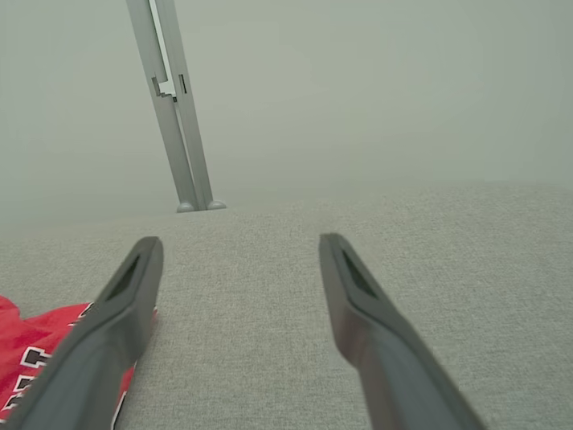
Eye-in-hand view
Tell me the distance from the viewpoint to the spot at (82, 399). (in millimetres) -> 62 mm.
is the spot at (538, 288) behind the spot at (545, 234) depth-wise
Yes or no? -> No.
Tell me by how much the spot at (392, 157) is farther from the camera than the spot at (509, 403). (in millimetres) -> 529 mm.
Give me the range from the camera to the spot at (196, 288). (in millimetres) -> 363 mm.
Give the depth of the spot at (53, 373) relative to the camera. (in millimetres) -> 64 mm.
